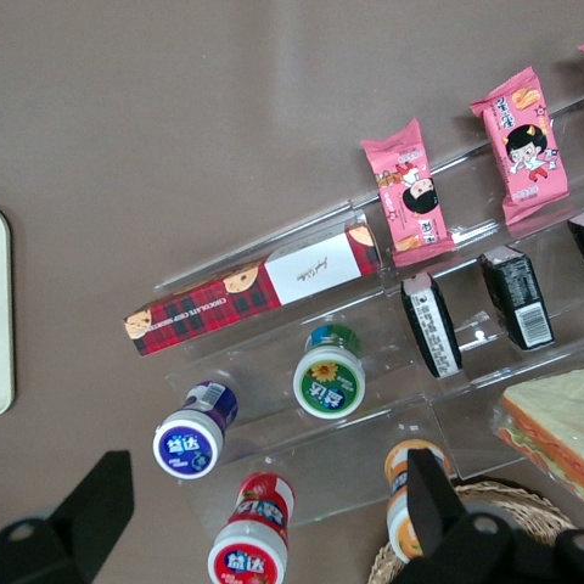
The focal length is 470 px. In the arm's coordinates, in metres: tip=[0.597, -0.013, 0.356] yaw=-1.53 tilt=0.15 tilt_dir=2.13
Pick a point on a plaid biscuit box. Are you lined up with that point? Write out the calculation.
Plaid biscuit box: at (254, 288)
Going straight down, the gripper lands at: (339, 274)
Gap right in the image ≈ -0.066 m
Gap up in the image ≈ 0.006 m (measured parallel to the ground, though from here the point appears below the landing spot)
Image right, in the arm's axes = (cos(yaw), sin(yaw)) = (cos(-1.53), sin(-1.53)) = (0.041, -0.999)
Image up, in the arm's axes = (-sin(yaw), cos(yaw)) = (0.999, 0.041)
Move = gap right × image right + gap up × image up = -0.066 × (0.041, -0.999) + 0.006 × (0.999, 0.041) = (0.003, 0.066) m
Goal = tip + move = (0.597, -0.013) + (0.003, 0.066) = (0.600, 0.053) m
Distance to move = √(0.003² + 0.066²) = 0.066 m
Lined up (within 0.02 m)? 0.066 ≥ 0.02, so no
